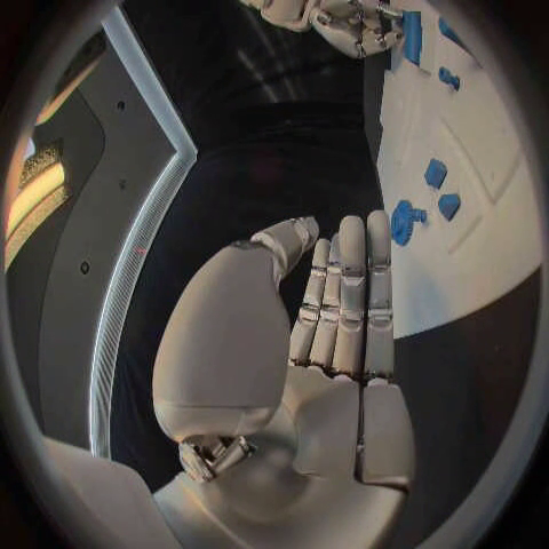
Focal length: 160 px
### Quick one: depth of the surface at (404,213), in centimeters? Leave out the unit.
18.0

### Quick one: depth of the surface at (154,254), in centimeters? Leave out the unit.
104.8

### Quick one: depth of the surface at (312,173), in centimeters? Leave out the unit.
76.4

### Quick one: depth of the surface at (253,146), in centimeters? Leave out the unit.
99.0

